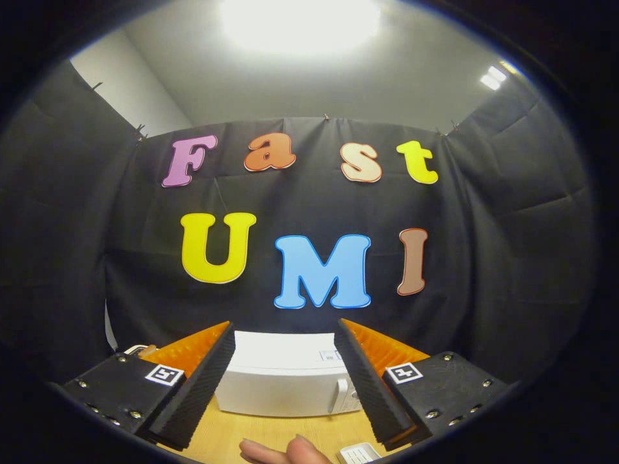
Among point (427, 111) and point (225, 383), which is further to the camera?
point (427, 111)

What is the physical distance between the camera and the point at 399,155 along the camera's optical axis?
2.943ft

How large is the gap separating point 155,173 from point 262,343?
0.985m

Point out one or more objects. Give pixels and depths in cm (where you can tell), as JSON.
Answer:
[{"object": "counter", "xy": [267, 435]}, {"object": "booth wall", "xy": [62, 245]}, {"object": "microwave", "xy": [280, 381], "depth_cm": 34.4}]

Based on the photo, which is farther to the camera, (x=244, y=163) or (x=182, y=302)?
(x=244, y=163)

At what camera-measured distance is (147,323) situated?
2.041 ft

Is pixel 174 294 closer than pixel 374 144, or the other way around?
pixel 174 294

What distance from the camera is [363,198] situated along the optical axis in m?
0.807

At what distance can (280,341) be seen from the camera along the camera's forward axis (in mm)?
585

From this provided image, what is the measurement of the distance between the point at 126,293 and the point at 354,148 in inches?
50.61

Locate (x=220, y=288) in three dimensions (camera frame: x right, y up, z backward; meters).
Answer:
(-0.318, -0.232, -0.685)

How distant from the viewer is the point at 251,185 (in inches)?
31.94

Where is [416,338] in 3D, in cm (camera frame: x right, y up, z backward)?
(46.0, -48.8, -68.8)

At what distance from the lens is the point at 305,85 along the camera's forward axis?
1570 millimetres

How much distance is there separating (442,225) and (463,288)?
1.083ft

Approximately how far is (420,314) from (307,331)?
0.462 m

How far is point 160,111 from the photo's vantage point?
1308 mm

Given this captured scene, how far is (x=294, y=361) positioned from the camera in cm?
43.8
